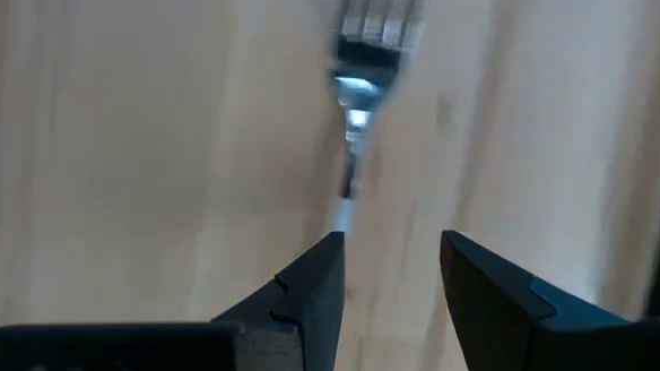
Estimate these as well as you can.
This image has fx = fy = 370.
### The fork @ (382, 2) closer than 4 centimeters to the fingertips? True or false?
False

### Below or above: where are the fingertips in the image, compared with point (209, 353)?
Above

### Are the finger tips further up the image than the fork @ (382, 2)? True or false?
False

